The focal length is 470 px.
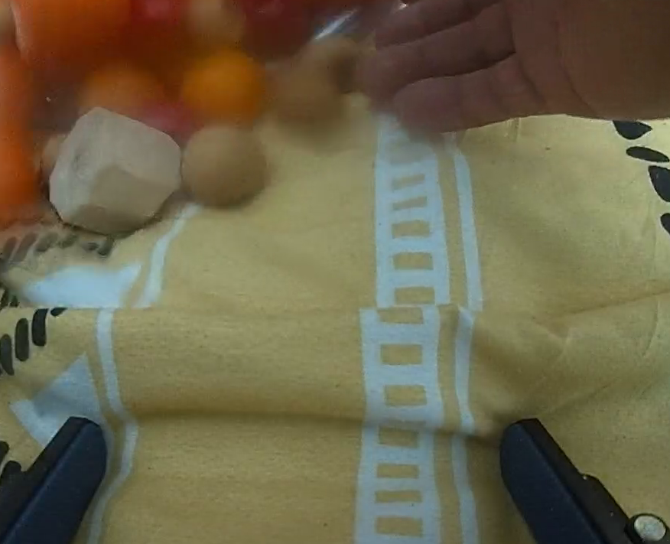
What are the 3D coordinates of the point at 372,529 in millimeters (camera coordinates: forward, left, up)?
(80, -8, -49)

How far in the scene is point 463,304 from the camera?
4.18 inches

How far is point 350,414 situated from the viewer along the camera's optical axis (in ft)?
0.308

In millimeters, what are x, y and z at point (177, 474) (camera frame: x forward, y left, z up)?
(86, 32, -41)

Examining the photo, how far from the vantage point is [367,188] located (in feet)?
0.436

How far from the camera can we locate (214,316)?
0.092m

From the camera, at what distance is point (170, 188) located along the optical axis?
123 mm

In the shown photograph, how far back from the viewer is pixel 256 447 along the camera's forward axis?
90 millimetres

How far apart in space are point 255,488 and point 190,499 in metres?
0.013

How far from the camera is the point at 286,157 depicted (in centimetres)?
14.7

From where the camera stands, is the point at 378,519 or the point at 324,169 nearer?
the point at 378,519

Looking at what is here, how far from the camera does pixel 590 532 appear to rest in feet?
0.205

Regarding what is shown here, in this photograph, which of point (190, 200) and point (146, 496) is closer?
point (146, 496)

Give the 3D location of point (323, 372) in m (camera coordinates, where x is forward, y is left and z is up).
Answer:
(0.093, 0.002, -0.020)

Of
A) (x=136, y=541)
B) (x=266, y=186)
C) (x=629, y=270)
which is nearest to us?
(x=136, y=541)

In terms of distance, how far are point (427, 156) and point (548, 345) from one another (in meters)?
0.070

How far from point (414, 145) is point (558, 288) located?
0.064 m

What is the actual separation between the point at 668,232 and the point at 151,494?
0.151 metres

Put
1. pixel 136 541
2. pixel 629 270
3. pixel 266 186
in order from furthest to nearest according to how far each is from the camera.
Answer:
pixel 266 186 > pixel 629 270 > pixel 136 541

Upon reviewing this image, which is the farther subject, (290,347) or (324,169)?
(324,169)

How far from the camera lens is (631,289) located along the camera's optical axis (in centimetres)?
10.4

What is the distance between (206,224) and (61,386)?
0.055 metres

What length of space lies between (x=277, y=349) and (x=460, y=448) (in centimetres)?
4.4
